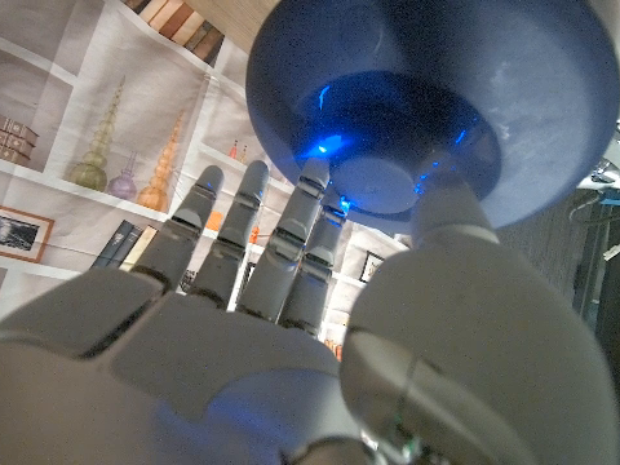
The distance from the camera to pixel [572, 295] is 183.1 cm.
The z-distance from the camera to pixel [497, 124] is 11.6 cm.
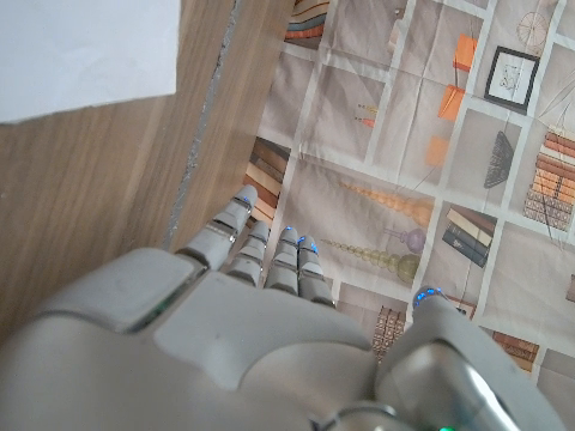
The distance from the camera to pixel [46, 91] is 12.4 cm.
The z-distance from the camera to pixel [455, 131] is 53.5 cm.
